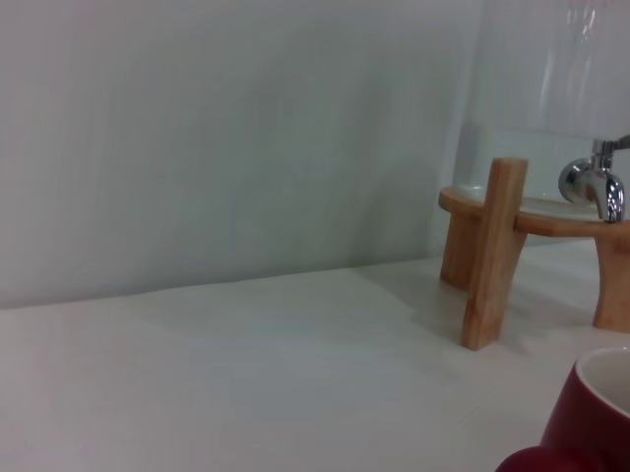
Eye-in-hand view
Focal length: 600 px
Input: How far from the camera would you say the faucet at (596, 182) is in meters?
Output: ~0.396 meters.
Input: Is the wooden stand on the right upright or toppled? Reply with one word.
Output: Upright
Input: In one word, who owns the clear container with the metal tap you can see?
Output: Unknown
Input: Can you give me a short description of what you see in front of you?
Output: I see a white surface against a pale wall. On the right is a wooden stand holding a clear container with a shiny metal tap. In the bottom right corner there is part of a dark red object with a white inside, like a cup, and a rounded dark red shape beside it.
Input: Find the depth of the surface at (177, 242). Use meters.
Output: ~0.496 meters.
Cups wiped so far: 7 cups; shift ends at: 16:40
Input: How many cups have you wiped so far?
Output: 7 cups
